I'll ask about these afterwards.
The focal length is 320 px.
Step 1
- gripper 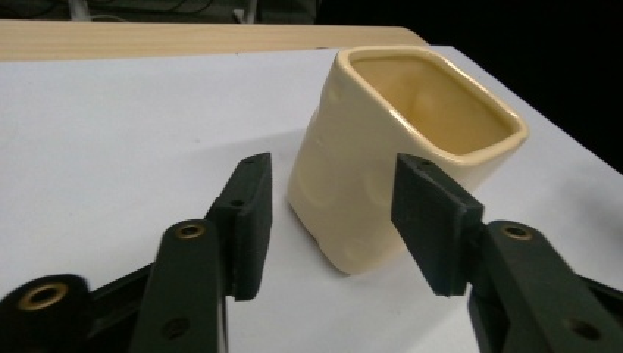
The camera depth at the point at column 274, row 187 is 22.5 cm.
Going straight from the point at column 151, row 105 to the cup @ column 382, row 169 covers 18.9 cm.
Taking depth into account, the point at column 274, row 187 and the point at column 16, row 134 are 16.0 cm apart.
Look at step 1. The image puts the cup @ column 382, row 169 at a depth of 13.8 cm.
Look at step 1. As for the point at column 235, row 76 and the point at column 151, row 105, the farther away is the point at column 235, row 76.
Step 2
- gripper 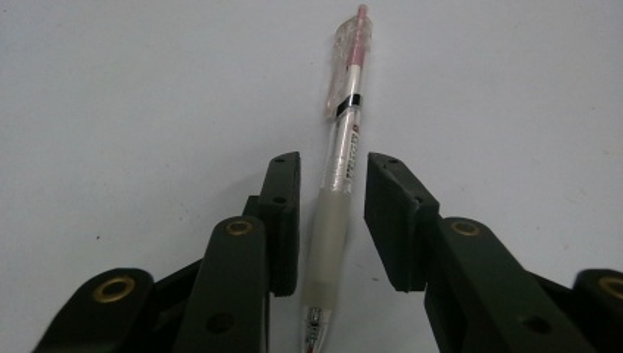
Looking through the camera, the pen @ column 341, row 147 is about 11.0 cm away.
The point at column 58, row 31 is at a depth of 14.6 cm.
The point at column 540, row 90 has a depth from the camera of 14.4 cm.
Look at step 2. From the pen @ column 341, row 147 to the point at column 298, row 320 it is 5.8 cm.
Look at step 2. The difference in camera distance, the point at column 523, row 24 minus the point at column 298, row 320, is 5.8 cm.
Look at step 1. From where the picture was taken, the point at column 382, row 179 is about 14.0 cm away.
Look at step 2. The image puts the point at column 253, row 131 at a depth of 13.2 cm.
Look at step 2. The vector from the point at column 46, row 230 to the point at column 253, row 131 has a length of 8.4 cm.
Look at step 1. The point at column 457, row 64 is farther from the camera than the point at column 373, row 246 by 32.8 cm.
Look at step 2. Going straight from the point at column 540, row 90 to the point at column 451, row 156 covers 5.7 cm.
